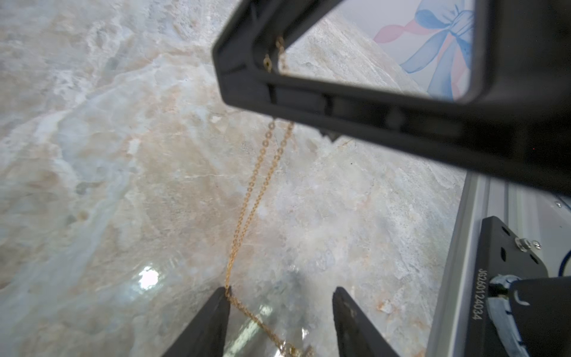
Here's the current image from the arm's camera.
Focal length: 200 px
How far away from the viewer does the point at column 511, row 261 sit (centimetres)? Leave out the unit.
18.5

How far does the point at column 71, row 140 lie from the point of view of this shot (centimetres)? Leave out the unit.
10.6

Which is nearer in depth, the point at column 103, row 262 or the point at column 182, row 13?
point at column 103, row 262

